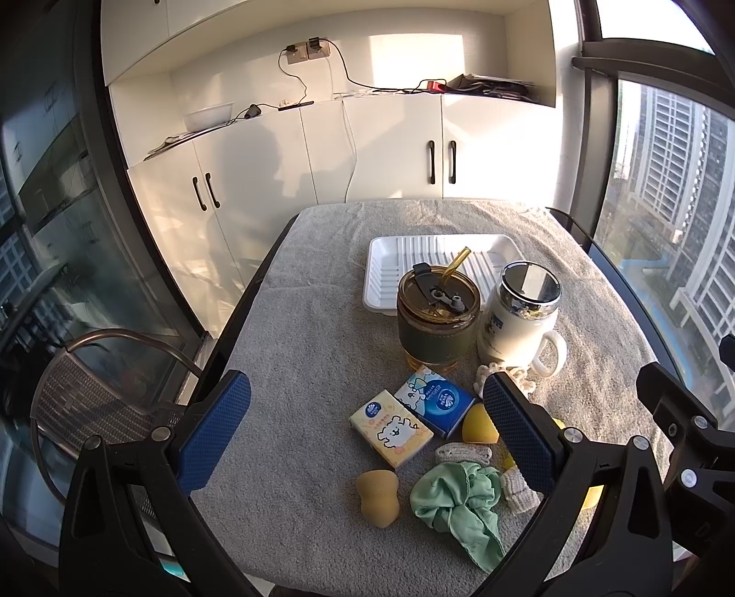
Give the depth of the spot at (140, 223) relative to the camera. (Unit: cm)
It's 89.0 centimetres away.
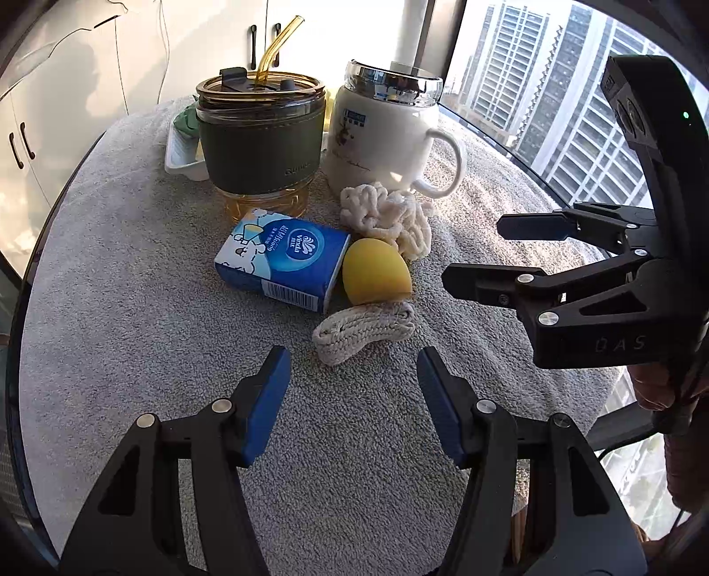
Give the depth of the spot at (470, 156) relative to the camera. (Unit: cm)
It's 34.1 centimetres away.
